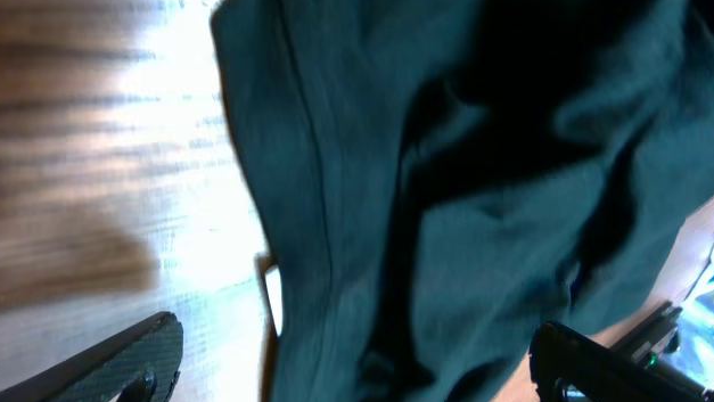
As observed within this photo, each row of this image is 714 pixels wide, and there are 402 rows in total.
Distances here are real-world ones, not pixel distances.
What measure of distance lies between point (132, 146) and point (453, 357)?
143 millimetres

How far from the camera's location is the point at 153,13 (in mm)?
78

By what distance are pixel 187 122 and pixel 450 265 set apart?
0.10 meters

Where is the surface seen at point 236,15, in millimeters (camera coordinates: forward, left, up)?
(85, 28, 43)

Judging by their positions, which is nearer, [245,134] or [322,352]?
[245,134]

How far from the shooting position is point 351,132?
0.364ft

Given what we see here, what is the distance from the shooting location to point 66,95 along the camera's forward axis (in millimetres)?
76

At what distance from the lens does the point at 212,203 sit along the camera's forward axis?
0.335 ft

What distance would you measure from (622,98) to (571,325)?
15.2 cm

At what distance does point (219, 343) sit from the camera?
12.4cm

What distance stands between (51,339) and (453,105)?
5.09 inches

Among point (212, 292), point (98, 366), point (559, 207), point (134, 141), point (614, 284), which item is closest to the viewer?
point (98, 366)

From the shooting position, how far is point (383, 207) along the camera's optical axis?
13.0 centimetres

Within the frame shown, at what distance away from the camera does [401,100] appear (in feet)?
0.38

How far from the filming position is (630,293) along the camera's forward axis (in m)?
0.26

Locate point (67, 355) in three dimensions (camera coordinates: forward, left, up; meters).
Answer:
(0.099, 0.078, -0.042)

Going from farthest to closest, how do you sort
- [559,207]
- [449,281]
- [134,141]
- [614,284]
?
1. [614,284]
2. [559,207]
3. [449,281]
4. [134,141]

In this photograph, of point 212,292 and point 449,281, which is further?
point 449,281

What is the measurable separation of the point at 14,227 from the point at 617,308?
325 mm

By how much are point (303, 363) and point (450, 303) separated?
0.208ft

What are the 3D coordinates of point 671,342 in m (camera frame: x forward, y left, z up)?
(0.542, -0.468, -0.210)

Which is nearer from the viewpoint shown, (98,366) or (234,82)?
(98,366)

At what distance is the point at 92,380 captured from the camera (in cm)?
6.5
